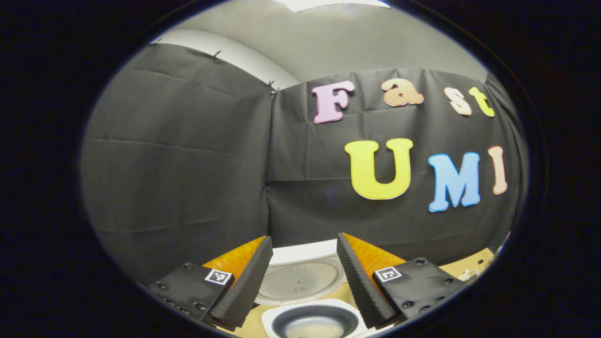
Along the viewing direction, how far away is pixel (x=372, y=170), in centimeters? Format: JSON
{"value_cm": 70.3}
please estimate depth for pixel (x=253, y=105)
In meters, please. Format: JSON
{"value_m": 1.006}
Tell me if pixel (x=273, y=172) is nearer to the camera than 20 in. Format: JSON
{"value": false}
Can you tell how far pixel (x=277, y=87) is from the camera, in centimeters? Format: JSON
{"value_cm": 134.5}
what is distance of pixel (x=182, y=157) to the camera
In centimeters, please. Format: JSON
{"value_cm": 55.8}
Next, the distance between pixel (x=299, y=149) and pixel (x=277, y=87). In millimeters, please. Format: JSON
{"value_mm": 969}
